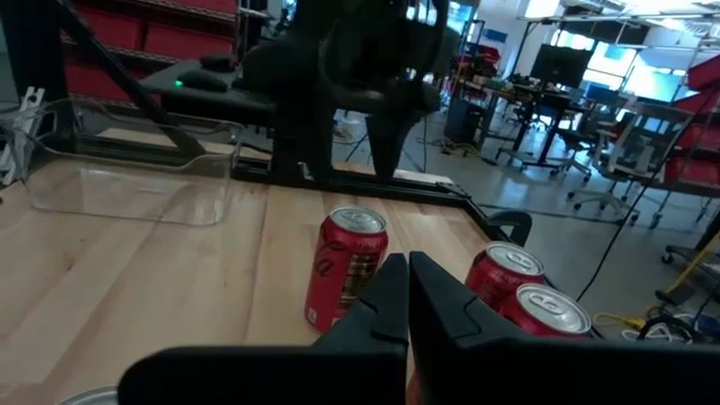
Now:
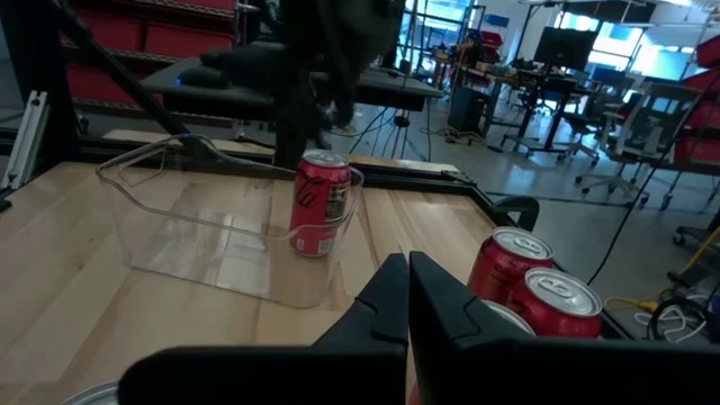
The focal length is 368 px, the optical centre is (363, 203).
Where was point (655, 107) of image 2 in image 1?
[646, 127]
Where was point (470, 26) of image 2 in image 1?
[469, 40]
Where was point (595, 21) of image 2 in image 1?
[591, 41]
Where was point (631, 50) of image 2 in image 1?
[625, 70]
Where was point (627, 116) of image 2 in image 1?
[619, 134]
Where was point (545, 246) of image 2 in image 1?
[536, 262]
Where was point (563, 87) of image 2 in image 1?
[557, 103]
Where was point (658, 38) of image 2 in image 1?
[651, 60]
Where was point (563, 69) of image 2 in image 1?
[558, 85]
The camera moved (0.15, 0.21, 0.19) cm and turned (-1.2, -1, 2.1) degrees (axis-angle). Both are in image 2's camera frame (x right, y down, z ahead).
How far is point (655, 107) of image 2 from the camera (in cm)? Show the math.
In image 1: (646, 127)
Lens distortion: small
With the camera's turn undone = (646, 127) rotated by (1.2, 1, -2.1) degrees = (655, 107)
Parallax in x = 655 − 655 = 0 px, too small to triangulate
Estimated depth ≈ 324.6 cm
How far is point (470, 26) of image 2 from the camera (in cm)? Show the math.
In image 1: (469, 40)
Lens distortion: small
With the camera's turn undone = (469, 40) rotated by (1.2, 1, -2.1) degrees = (471, 26)
Parallax in x = 471 − 470 = 1 px, too small to triangulate
Estimated depth ≈ 468.0 cm
